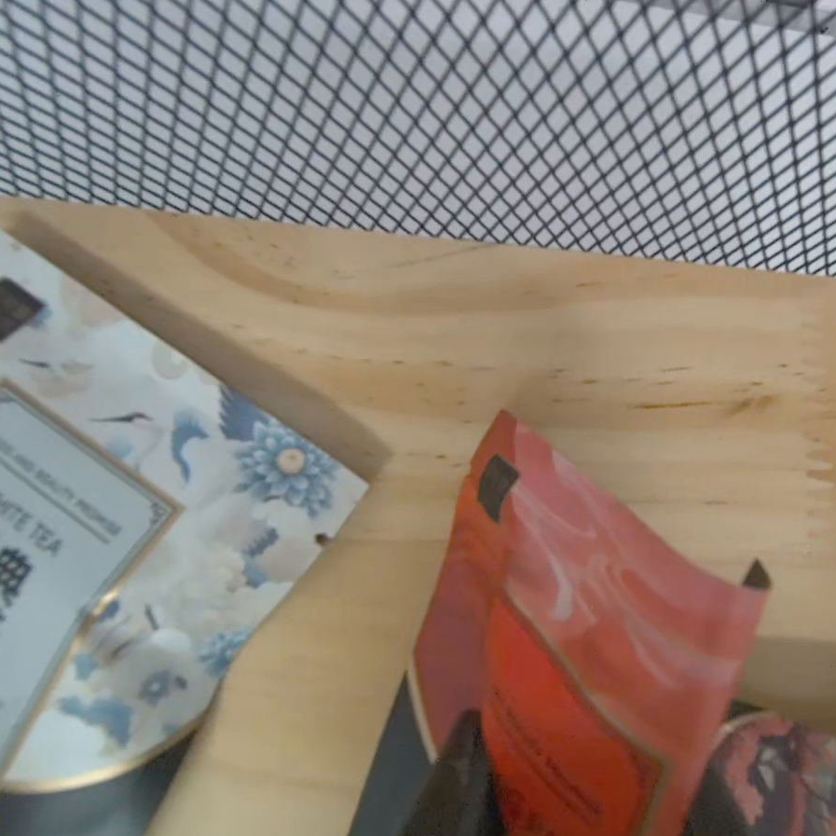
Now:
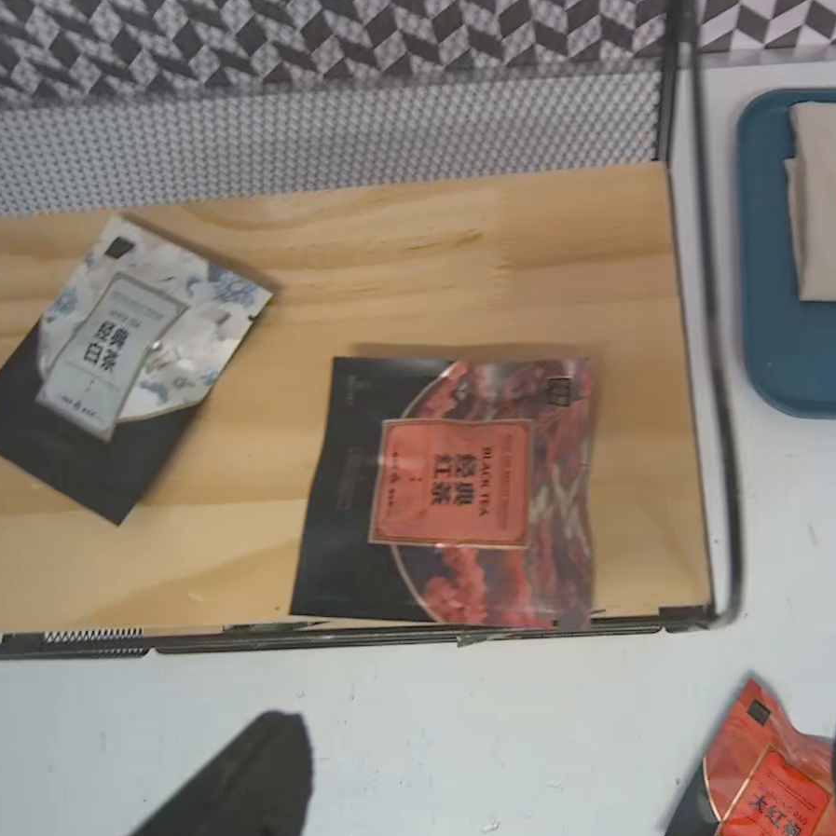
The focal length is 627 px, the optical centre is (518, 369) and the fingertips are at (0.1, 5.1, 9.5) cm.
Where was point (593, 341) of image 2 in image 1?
out of view
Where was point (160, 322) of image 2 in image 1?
[113, 544]
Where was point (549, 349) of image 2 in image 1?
out of view
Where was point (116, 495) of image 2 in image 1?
out of view
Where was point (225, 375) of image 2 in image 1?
[253, 648]
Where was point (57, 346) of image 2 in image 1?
out of view
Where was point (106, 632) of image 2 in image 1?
out of view
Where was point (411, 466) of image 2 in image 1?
out of view
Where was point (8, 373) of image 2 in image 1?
out of view
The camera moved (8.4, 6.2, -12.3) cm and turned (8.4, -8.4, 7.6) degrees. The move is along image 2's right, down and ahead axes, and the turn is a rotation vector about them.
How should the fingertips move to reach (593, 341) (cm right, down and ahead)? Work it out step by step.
In image 1: out of view, so can't triangulate
Depth ≈ 21.8 cm
Right of the camera = (x − centre x) × depth ÷ focal length = (593 − 518) × 21.8 ÷ 627 = 2.6 cm
Down from the camera = (y − centre y) × depth ÷ focal length = (341 − 369) × 21.8 ÷ 627 = -1.0 cm
Offset = (right, down, depth) − fingertips = (2.6, -1.0, 21.8) − (0.1, 5.1, 9.5) = (2.5, -6.1, 12.3) cm
Between the fingers? no
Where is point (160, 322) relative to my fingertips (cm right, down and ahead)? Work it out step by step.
In image 1: (113, 544)
Lens distortion: small
Corrected for the turn = (113, 544) rotated by (-8.4, 8.4, -7.6) degrees = (245, 676)
Parallax in y = 676 − 322 = 354 px
Pixels from centre = 676 − 369 = 307 px
Depth = (focal length × move down − pixels from centre × move ahead) ÷ parallax = (627 × 6.2 − 307 × (-12.3)) ÷ 354 = (3887.4 − (-3776.1)) ÷ 354 = 7663.5 ÷ 354 = 21.6 cm
Right of the camera ≈ -12.4 cm
Down from the camera ≈ -1.5 cm
Offset = (right, down, depth) − fingertips = (-12.4, -1.5, 21.6) − (0.1, 5.1, 9.5) = (-12.5, -6.6, 12.1) cm
Between the fingers? no
